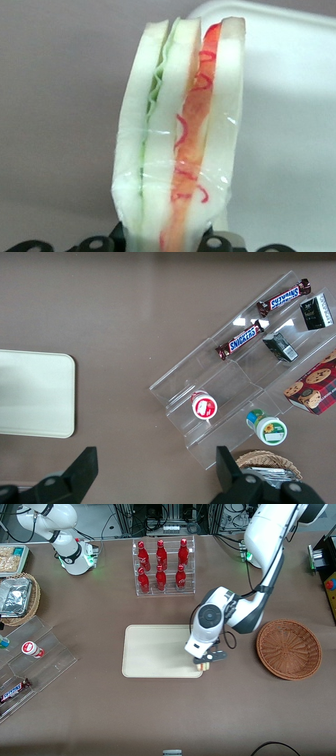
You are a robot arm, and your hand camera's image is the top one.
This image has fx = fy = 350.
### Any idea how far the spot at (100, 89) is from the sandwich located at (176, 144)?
About 162 millimeters.

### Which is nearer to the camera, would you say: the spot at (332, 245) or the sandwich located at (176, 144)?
The sandwich located at (176, 144).

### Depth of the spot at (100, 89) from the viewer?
About 271 millimeters.

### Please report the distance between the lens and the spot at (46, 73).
About 273 millimeters.

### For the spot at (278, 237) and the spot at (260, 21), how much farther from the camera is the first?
About 41 millimeters.

